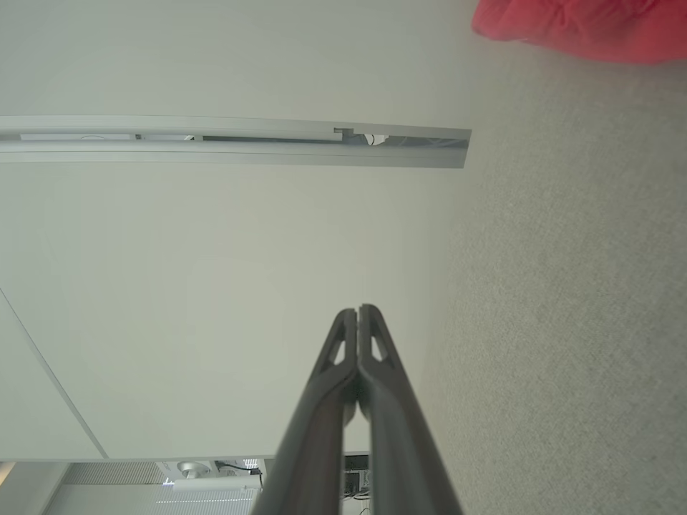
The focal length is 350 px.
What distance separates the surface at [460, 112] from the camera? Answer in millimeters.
approx. 603 millimeters
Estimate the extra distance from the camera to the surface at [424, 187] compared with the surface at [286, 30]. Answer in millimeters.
approx. 135 millimeters
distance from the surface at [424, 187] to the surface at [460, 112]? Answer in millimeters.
approx. 140 millimeters
